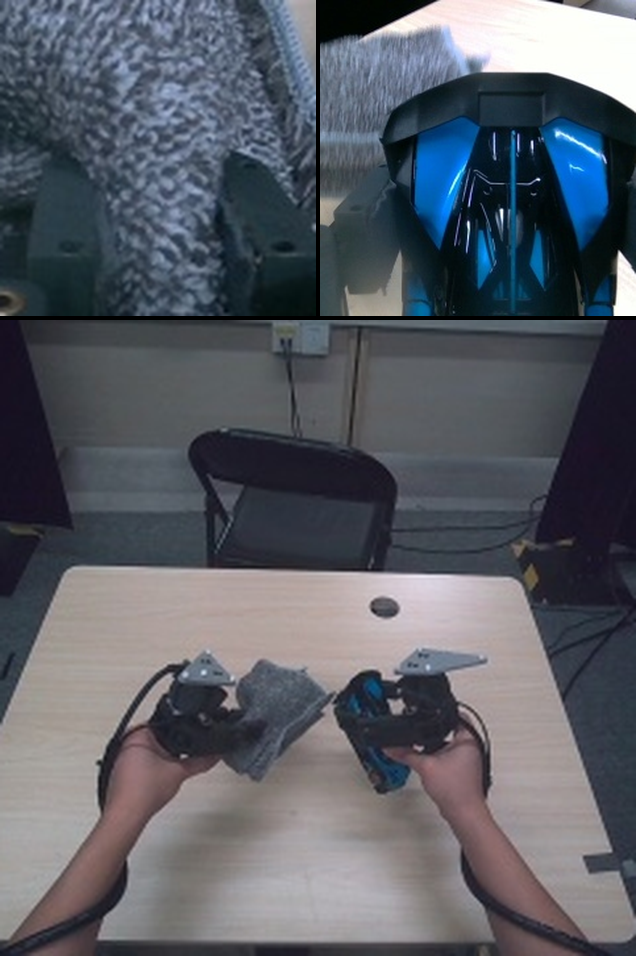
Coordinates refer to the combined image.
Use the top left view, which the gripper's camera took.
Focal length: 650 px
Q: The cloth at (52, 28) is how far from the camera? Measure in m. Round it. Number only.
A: 0.09
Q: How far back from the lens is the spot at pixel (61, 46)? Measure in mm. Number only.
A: 90
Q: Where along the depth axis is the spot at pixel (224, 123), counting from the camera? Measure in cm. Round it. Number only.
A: 9
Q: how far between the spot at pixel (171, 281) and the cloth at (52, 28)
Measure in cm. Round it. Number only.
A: 4
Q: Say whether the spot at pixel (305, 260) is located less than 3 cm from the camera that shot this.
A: no
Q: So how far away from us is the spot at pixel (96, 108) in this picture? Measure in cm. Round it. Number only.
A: 9
